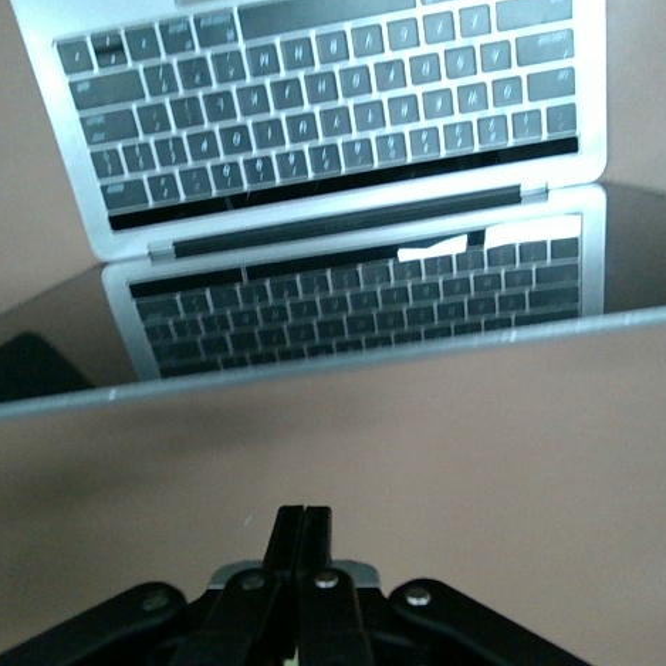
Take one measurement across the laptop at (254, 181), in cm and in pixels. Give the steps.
Actual span ≈ 30.1 cm
Opposite edges: (70, 181), (594, 181)
Span in pixels = 594 - 70 = 524 px
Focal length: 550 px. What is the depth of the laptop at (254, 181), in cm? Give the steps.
Distance = focal length · actual span / span in pixels = 550 · 30.1 / 524 = 31.6 cm
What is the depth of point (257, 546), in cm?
40.6
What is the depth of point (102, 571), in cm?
41.7
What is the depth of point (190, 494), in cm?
39.3
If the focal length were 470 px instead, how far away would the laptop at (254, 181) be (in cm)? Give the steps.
Distance = focal length · actual span / span in pixels = 470 · 30.1 / 524 = 27.0 cm
